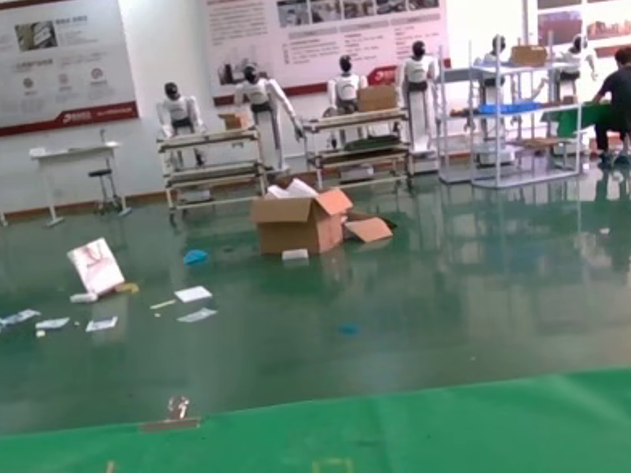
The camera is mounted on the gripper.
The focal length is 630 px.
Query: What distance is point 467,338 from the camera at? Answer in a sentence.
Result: The camera is 9 feet from point 467,338.
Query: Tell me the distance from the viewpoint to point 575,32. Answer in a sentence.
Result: It's about 17 feet away.
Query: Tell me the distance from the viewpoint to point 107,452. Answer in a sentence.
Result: The camera is 2 feet from point 107,452.
